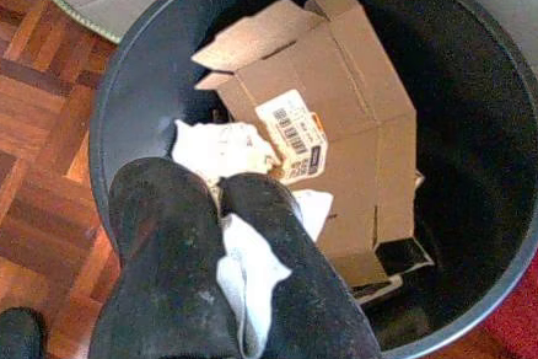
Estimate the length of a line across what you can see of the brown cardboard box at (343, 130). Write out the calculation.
True size ≈ 19.4 cm
Opposite edges: (254, 15), (413, 221)
Size in the image = √((413 - 254)² + (221 - 15)²) = 260 px
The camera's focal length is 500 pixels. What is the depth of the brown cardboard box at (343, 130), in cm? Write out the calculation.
Distance = focal length · true size / size in the image = 500 · 19.4 / 260 = 37.3 cm
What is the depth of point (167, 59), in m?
0.409
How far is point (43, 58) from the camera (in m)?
0.743
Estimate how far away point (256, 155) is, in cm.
47.3
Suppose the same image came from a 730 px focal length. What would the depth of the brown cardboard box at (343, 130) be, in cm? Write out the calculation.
Distance = focal length · true size / size in the image = 730 · 19.4 / 260 = 54.5 cm
